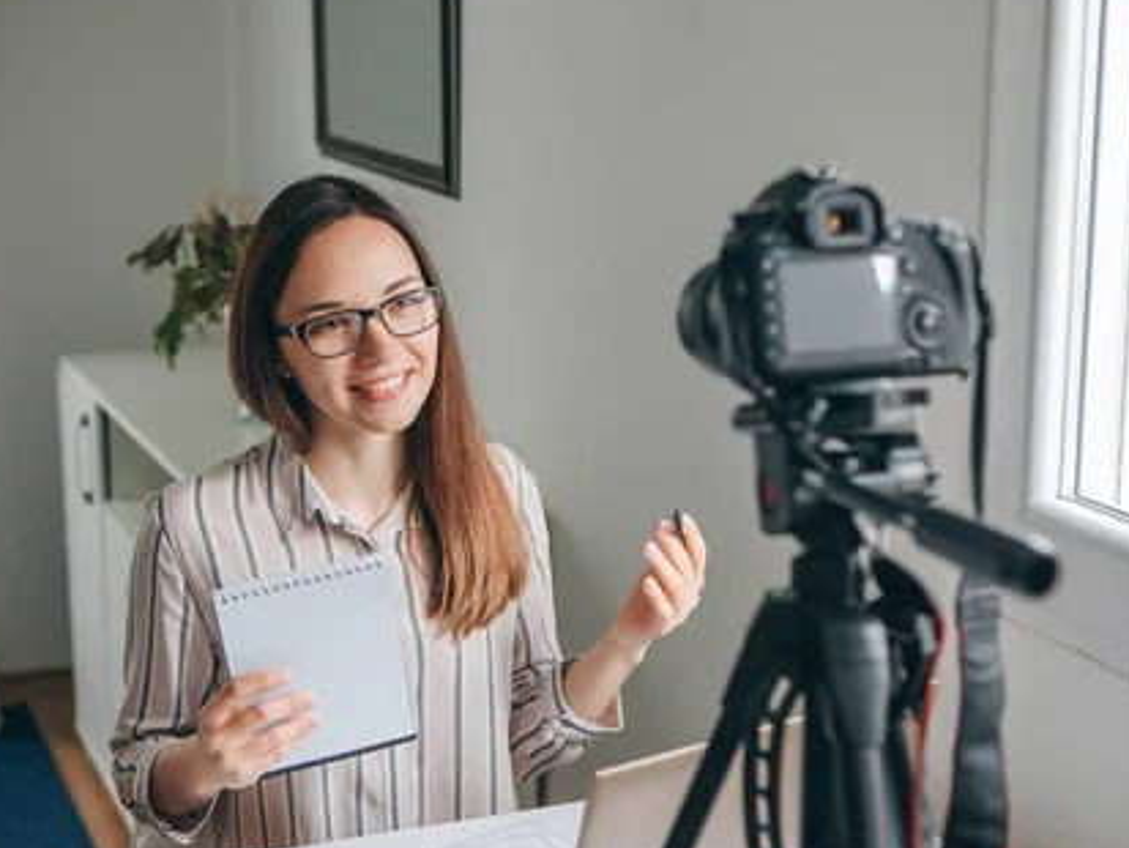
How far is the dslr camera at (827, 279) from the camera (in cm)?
96.1
